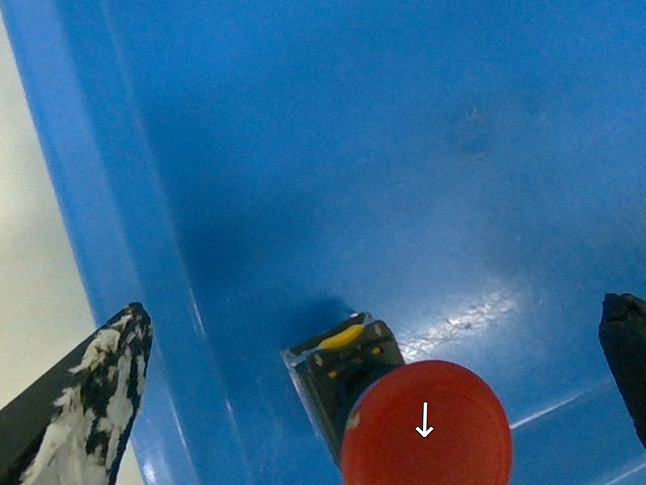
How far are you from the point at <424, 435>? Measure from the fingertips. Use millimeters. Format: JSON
{"value_mm": 31}
